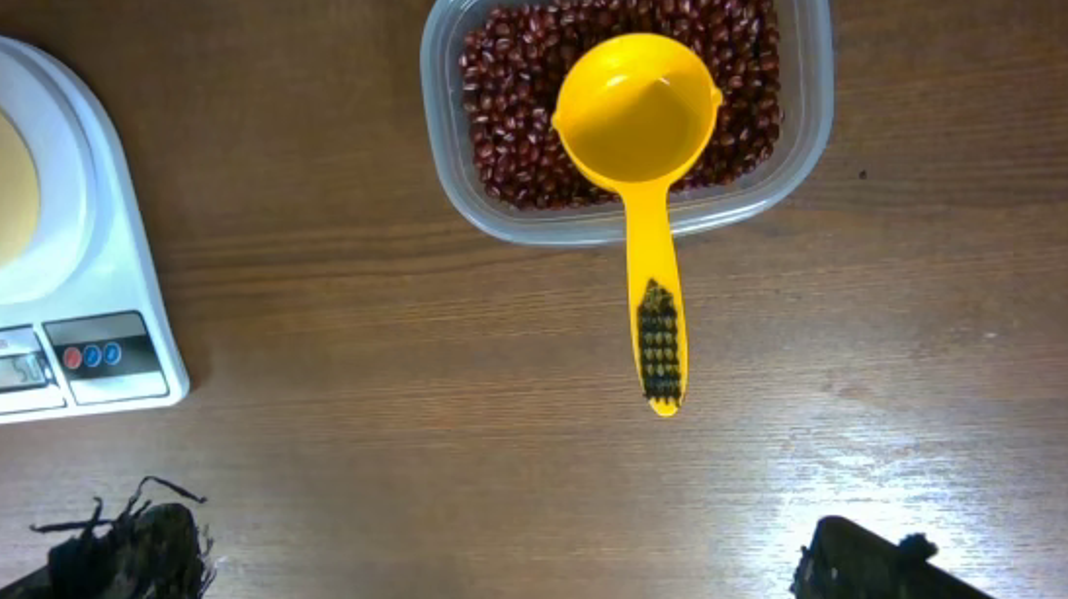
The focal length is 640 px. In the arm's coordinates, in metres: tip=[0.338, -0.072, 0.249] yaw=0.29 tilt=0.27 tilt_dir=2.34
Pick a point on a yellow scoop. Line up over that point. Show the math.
Yellow scoop: pixel (641, 96)
Spot straight below the gripper: (572, 289)
Error right in the image ≈ 0.030 m
Error up in the image ≈ 0.092 m
Image right, in the arm's axes = (cos(yaw), sin(yaw)) = (cos(0.29), sin(0.29)) = (0.958, 0.286)
Image up, in the arm's axes = (-sin(yaw), cos(yaw)) = (-0.286, 0.958)
Move = error right × image right + error up × image up = 0.030 × (0.958, 0.286) + 0.092 × (-0.286, 0.958) = (0.002, 0.097) m
New position = tip + move = (0.338, -0.072) + (0.002, 0.097) = (0.340, 0.025) m
Length of the move = √(0.002² + 0.097²) = 0.097 m
Lined up already (within 0.02 m)? 0.097 ≥ 0.02, so no
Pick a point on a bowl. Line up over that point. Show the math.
Bowl: pixel (2, 168)
Spot straight below the gripper: (572, 289)
Error right in the image ≈ -0.276 m
Error up in the image ≈ 0.062 m
Image right, in the arm's axes = (cos(yaw), sin(yaw)) = (cos(0.29), sin(0.29)) = (0.958, 0.286)
Image up, in the arm's axes = (-sin(yaw), cos(yaw)) = (-0.286, 0.958)
Move = error right × image right + error up × image up = -0.276 × (0.958, 0.286) + 0.062 × (-0.286, 0.958) = (-0.282, -0.020) m
New position = tip + move = (0.338, -0.072) + (-0.282, -0.020) = (0.056, -0.092) m
Length of the move = √((-0.282)² + (-0.020)²) = 0.283 m
Lined up already (within 0.02 m)? 0.283 ≥ 0.02, so no
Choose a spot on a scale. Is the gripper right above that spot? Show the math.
Scale: pixel (51, 330)
Spot straight below the gripper: (572, 289)
Error right in the image ≈ -0.308 m
Error up in the image ≈ -0.031 m
Image right, in the arm's axes = (cos(yaw), sin(yaw)) = (cos(0.29), sin(0.29)) = (0.958, 0.286)
Image up, in the arm's axes = (-sin(yaw), cos(yaw)) = (-0.286, 0.958)
Move = error right × image right + error up × image up = -0.308 × (0.958, 0.286) + (-0.031) × (-0.286, 0.958) = (-0.286, -0.118) m
New position = tip + move = (0.338, -0.072) + (-0.286, -0.118) = (0.052, -0.190) m
Length of the move = √((-0.286)² + (-0.118)²) = 0.309 m
Lined up (within 0.02 m)? 0.309 ≥ 0.02, so no
